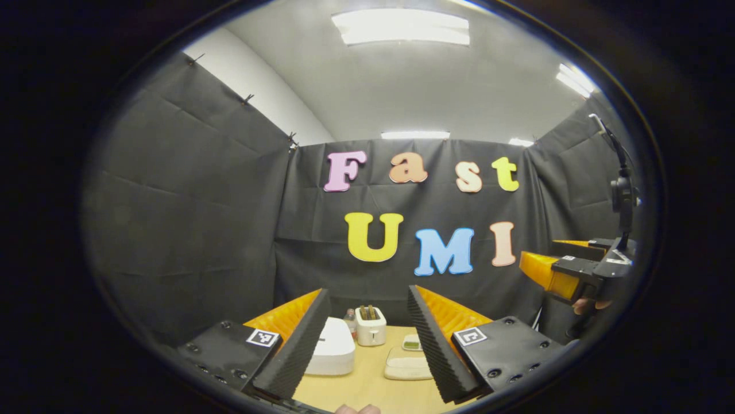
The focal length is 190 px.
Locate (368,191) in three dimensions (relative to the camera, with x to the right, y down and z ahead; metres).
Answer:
(-0.003, -0.137, 1.195)

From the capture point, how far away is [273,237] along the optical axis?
1.171m

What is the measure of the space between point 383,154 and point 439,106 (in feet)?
6.265

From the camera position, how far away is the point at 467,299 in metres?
0.889

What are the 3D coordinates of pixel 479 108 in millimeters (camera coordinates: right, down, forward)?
(1636, -1720, 1956)

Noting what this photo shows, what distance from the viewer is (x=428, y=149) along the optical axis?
3.912ft

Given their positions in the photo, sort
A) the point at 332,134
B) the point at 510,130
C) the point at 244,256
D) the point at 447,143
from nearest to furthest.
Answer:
the point at 244,256 → the point at 447,143 → the point at 510,130 → the point at 332,134

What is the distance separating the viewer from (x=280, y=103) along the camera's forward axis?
1.889 meters

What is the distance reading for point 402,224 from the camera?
3.615 feet

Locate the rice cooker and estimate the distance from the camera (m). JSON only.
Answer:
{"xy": [331, 347], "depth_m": 0.489}

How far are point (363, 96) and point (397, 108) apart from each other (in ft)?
1.920

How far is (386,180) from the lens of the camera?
1.194m

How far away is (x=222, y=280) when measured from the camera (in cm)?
70.0

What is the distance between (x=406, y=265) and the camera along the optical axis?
1043 mm

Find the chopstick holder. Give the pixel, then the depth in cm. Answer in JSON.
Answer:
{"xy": [371, 325], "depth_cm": 68.5}

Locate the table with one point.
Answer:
(367, 382)

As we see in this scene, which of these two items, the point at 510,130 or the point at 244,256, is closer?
the point at 244,256

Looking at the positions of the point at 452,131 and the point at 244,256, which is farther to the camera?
the point at 452,131

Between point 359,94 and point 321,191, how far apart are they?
209.8cm

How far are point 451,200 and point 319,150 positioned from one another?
3.589 feet
